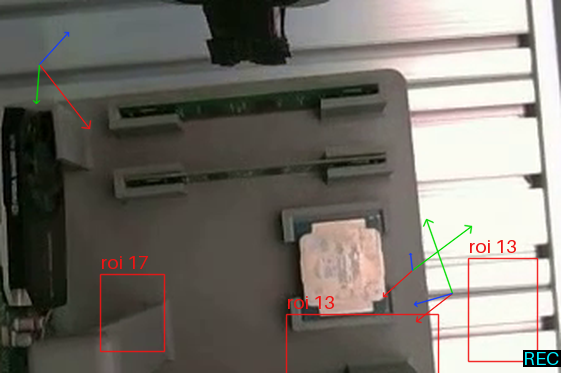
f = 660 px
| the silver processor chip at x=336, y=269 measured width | 43 mm |
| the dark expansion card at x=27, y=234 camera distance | 294 mm |
